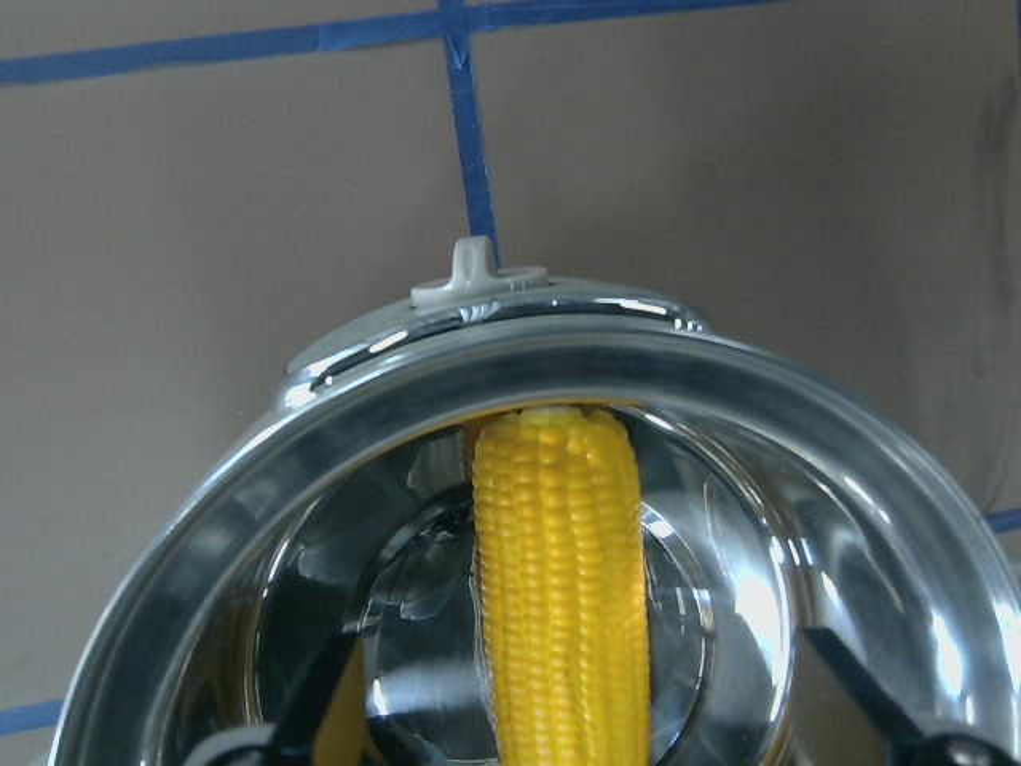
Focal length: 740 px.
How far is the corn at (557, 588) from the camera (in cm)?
22.4
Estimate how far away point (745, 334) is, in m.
0.304
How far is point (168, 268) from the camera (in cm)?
27.5
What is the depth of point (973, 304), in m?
0.315
